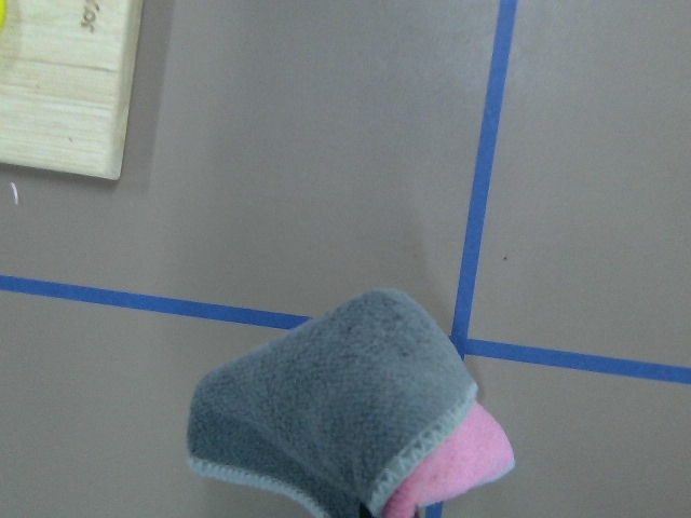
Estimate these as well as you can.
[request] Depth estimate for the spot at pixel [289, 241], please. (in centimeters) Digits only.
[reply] 31.7
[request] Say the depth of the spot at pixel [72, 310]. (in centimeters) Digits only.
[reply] 33.1
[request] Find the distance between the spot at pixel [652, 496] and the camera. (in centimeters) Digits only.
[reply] 30.7
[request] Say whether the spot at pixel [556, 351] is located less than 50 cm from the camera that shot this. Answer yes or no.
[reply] Yes
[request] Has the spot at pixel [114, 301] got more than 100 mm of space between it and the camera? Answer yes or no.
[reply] Yes
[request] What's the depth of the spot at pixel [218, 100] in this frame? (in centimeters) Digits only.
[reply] 31.6
